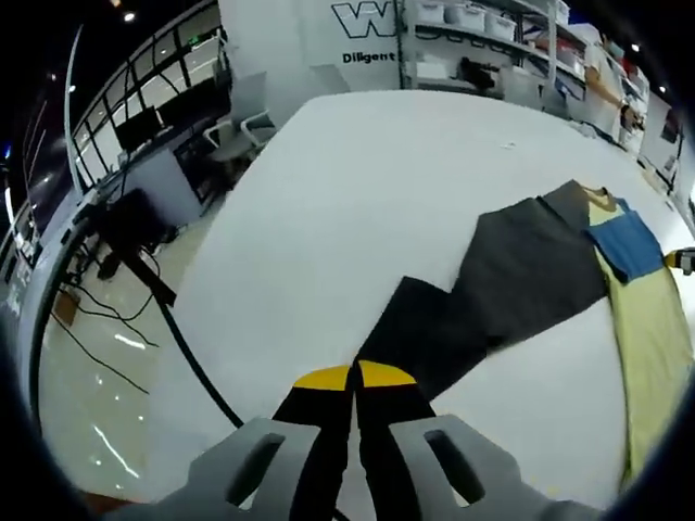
### Tell me the distance between the white table near column 358, row 185 and pixel column 492, row 275. (in centimetres)
~18 centimeters.

### Does the gap between the lens and the white table near column 358, row 185 exceed 10 centimeters? Reply YES or NO.
YES.

### Along the viewing direction, how far away is pixel column 362, row 101? (in centimetres)
~58 centimeters.

